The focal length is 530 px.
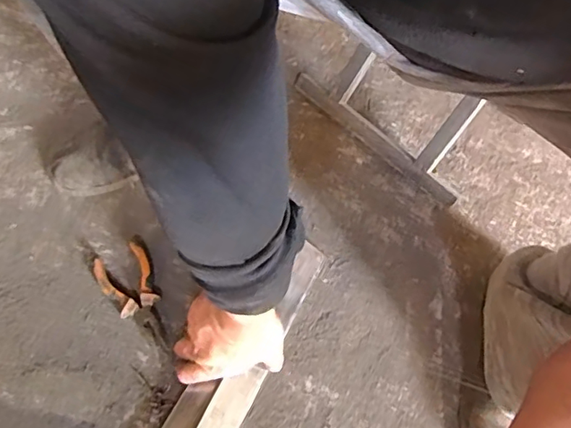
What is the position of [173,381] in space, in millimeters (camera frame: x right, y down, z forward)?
(-136, 204, 644)

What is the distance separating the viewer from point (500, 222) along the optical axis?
0.783 metres

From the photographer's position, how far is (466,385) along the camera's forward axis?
2.187ft

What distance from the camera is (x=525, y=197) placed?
807mm

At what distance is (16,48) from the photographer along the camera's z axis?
0.888 m

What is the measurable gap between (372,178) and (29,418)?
0.556 metres

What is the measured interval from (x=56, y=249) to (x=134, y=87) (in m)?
0.529

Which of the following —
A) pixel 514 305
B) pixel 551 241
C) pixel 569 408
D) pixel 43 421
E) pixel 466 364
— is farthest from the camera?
pixel 551 241

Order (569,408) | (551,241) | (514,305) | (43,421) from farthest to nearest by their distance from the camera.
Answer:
(551,241) → (43,421) → (514,305) → (569,408)

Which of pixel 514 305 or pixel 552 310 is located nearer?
pixel 552 310

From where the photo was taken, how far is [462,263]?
2.453 feet

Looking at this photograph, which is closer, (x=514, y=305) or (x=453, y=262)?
(x=514, y=305)

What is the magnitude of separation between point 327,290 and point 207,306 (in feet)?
0.637

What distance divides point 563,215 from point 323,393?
0.454 meters

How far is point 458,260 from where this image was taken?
29.49 inches

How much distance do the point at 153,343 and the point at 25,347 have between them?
6.21 inches

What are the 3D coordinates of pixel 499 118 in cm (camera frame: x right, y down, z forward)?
(35.3, -15.8, 86.9)

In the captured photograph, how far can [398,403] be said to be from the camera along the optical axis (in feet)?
2.147

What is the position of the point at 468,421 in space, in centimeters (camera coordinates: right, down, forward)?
(21.8, 24.7, 62.7)

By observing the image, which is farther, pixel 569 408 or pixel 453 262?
pixel 453 262

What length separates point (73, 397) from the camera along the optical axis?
2.081 feet

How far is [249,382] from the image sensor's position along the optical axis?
63.2cm

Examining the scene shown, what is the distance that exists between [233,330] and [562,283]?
33.0 cm
